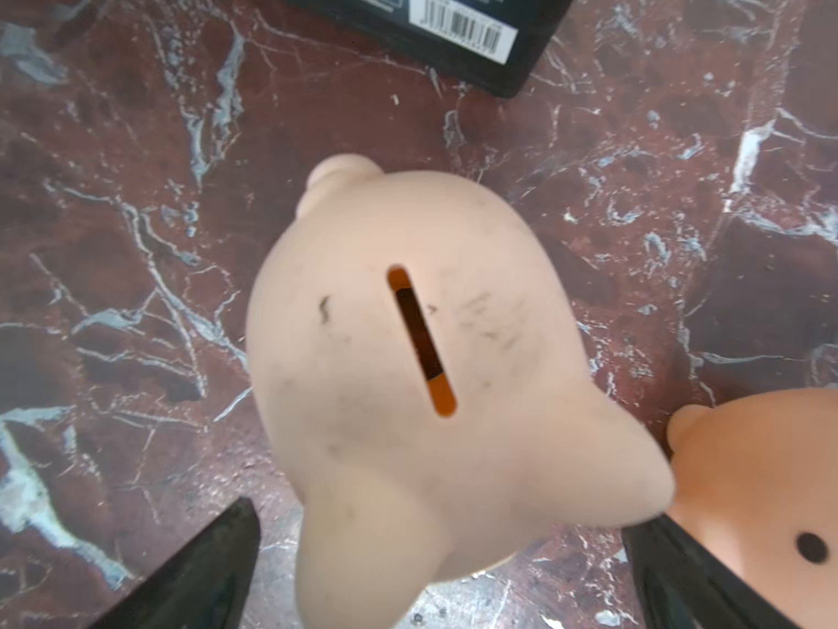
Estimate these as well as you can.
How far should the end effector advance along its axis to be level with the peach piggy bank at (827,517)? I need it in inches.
0.3 inches
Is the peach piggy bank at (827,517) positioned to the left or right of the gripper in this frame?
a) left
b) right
b
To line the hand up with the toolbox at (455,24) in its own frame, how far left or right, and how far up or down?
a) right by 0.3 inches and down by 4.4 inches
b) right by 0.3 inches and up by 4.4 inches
b
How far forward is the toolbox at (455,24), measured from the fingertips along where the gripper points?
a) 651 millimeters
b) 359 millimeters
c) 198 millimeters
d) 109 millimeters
d
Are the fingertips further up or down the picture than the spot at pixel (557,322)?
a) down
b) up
a
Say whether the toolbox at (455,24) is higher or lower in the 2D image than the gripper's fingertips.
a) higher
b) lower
a
